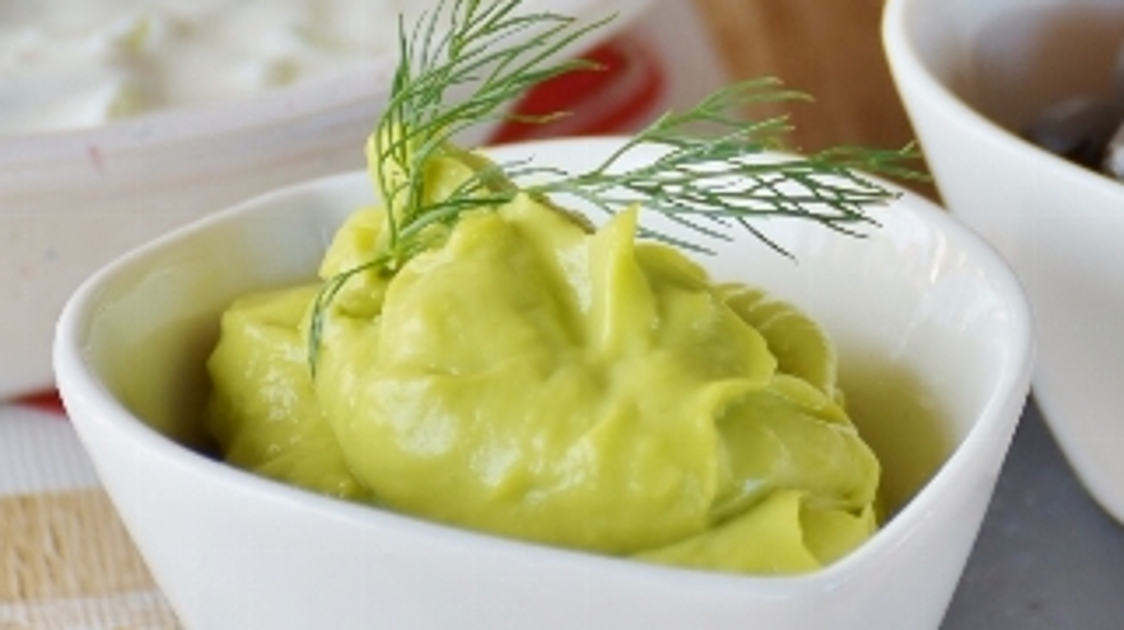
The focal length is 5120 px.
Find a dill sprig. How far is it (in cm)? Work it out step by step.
Location: (642, 173)
Endpoints: (390, 110), (915, 180)
Apparent size = sqrt((915 - 390)^2 + (180 - 110)^2) = 530 px
Real size ≈ 4.8 cm
Distance = focal length * real size / apparent size = 5120 * 4.8 / 530 = 46.4 cm
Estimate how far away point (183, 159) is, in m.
0.480
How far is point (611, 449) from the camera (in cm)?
42.1
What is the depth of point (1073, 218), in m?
0.471
